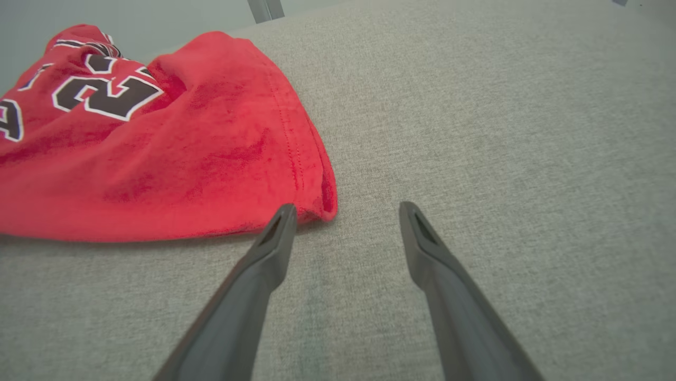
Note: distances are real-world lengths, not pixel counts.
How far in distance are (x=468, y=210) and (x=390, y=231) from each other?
4.1cm

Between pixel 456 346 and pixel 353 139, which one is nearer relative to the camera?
pixel 456 346

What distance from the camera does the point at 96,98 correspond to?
0.169 meters

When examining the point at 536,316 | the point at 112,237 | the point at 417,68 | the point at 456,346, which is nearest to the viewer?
the point at 456,346

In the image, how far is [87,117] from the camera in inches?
6.35

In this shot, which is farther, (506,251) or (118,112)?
(118,112)

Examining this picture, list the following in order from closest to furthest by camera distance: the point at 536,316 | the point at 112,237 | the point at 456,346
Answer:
the point at 456,346 < the point at 536,316 < the point at 112,237

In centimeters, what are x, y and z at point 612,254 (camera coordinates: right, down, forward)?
(12.3, 2.9, 11.2)

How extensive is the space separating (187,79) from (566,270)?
234 mm

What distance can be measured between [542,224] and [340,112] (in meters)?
0.133

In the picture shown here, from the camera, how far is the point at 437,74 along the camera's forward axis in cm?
19.3

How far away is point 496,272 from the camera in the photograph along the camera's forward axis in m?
0.115

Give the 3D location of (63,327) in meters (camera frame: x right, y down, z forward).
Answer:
(-0.138, 0.069, 0.122)

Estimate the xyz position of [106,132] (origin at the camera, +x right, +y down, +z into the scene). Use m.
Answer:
(-0.150, -0.037, 0.164)

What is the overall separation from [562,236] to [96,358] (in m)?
0.224

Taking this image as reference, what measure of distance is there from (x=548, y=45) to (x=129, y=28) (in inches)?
29.84

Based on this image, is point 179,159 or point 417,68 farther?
point 417,68

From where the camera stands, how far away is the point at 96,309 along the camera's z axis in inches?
5.04

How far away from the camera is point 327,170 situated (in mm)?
146

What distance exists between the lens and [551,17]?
0.229 metres

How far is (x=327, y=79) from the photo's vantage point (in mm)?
208

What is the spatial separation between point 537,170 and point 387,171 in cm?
8.0

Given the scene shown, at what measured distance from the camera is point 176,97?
182 mm
